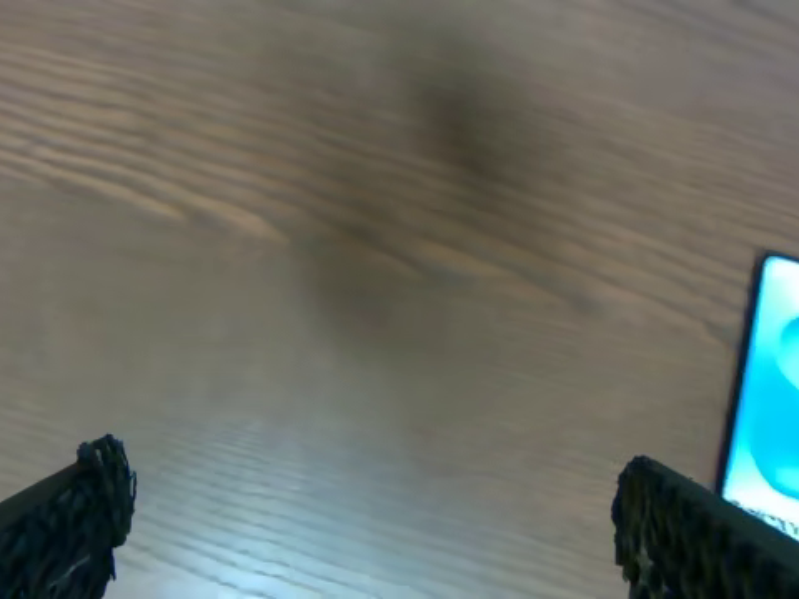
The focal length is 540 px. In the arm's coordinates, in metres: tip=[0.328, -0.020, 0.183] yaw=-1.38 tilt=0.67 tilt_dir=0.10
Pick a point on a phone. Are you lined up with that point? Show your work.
Phone: at (796, 456)
Going straight down, the gripper lands at: (344, 440)
Offset right in the picture ≈ 0.242 m
Offset up in the picture ≈ -0.007 m
Picture right, in the arm's axes = (cos(yaw), sin(yaw)) = (cos(-1.38), sin(-1.38)) = (0.190, -0.982)
Picture up, in the arm's axes = (-sin(yaw), cos(yaw)) = (0.982, 0.190)
Move = offset right * picture right + offset up * picture up = 0.242 * (0.190, -0.982) + (-0.007) * (0.982, 0.190) = (0.039, -0.239) m
Goal = tip + move = (0.328, -0.020) + (0.039, -0.239) = (0.367, -0.259) m
Distance to move = sqrt(0.039^2 + (-0.239)^2) = 0.242 m
Lined up (within 0.02 m)? 0.242 >= 0.02, so no
